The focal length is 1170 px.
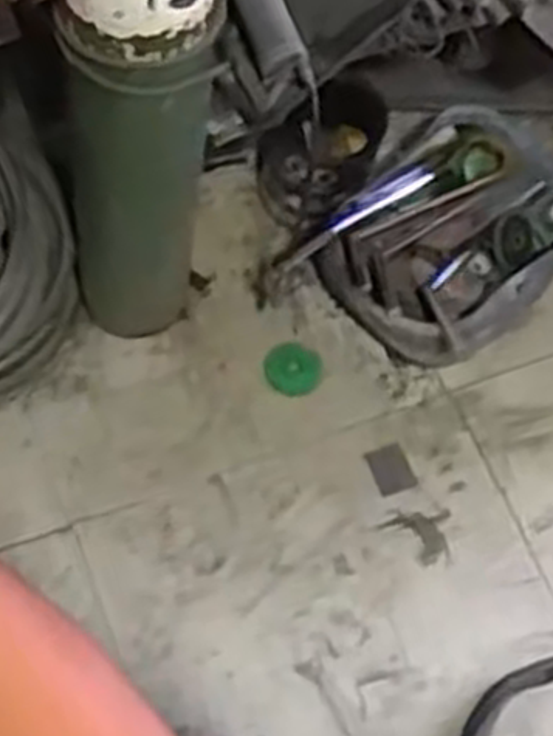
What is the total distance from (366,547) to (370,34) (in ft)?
2.323

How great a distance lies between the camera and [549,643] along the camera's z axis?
5.544 feet

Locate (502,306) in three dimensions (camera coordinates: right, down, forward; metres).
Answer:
(0.315, -0.087, 1.703)

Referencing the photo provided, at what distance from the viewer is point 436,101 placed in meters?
1.964

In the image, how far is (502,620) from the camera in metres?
1.692

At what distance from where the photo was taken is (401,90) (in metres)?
1.953

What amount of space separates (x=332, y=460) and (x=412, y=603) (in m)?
0.236

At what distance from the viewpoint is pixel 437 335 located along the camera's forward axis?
5.566ft

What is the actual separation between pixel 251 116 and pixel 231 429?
494 mm

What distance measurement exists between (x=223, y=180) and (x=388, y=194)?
29.7 cm

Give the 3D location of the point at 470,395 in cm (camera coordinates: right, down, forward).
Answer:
(28.7, 4.2, 181.1)

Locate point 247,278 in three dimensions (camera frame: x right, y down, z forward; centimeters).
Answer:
(-5.0, -14.4, 188.7)

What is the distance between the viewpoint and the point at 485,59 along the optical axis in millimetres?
2071

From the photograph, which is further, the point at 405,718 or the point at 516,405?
the point at 516,405

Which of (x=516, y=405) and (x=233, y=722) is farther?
(x=516, y=405)

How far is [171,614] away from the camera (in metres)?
1.594

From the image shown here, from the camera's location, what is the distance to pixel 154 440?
1692mm

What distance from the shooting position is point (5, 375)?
1701 mm

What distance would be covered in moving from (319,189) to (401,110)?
279mm

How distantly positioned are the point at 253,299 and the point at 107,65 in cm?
74.9
